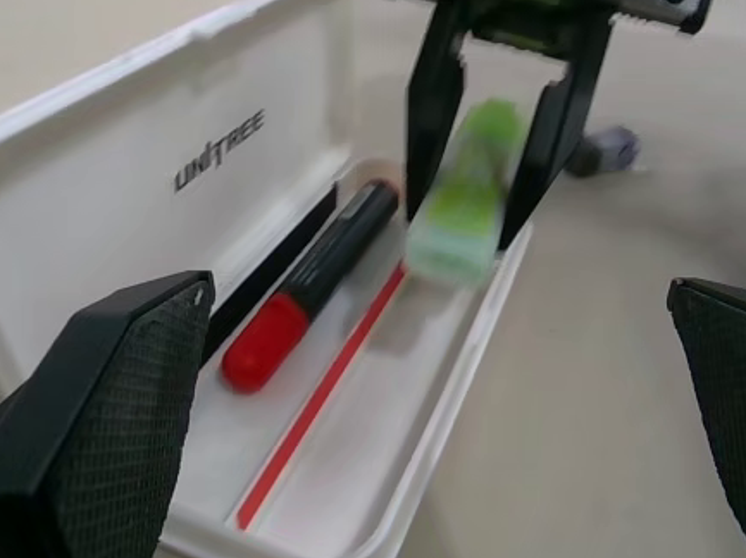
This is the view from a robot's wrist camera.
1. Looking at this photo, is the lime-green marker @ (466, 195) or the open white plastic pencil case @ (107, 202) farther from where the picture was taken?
lime-green marker
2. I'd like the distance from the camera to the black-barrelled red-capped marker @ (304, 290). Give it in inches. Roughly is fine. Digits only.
9
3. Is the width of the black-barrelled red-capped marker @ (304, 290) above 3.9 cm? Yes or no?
no
